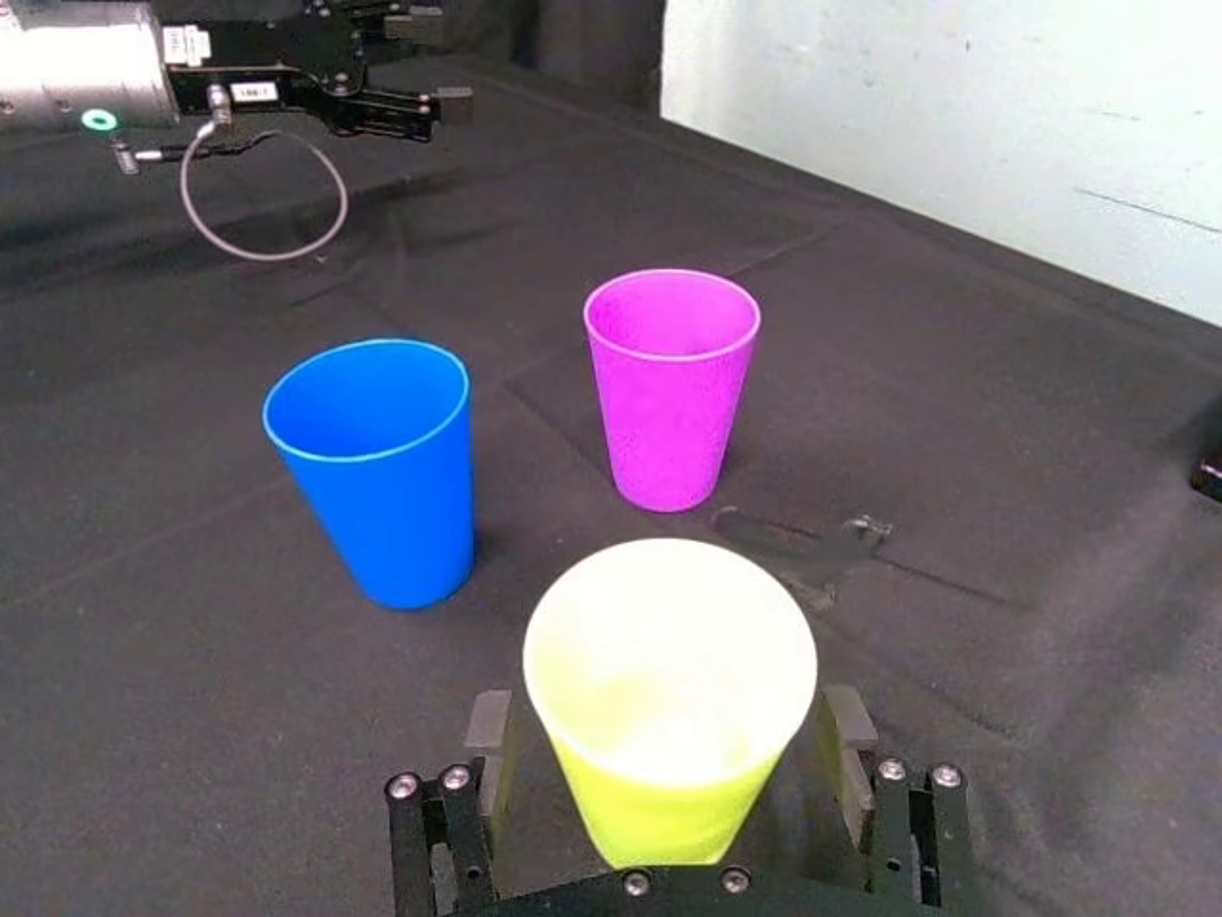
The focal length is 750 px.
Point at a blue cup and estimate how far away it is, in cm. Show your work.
Location: (367, 421)
Edges: (363, 342), (375, 600)
Size in the image = sqrt((375 - 363)^2 + (600 - 342)^2) = 258 px
Actual size ≈ 9.1 cm
Distance = focal length * actual size / size in the image = 750 * 9.1 / 258 = 26.5 cm
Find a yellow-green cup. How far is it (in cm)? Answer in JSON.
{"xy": [673, 663], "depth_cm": 18.2}
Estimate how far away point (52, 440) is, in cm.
34.9
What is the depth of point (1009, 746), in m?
0.235
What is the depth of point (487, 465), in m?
0.334
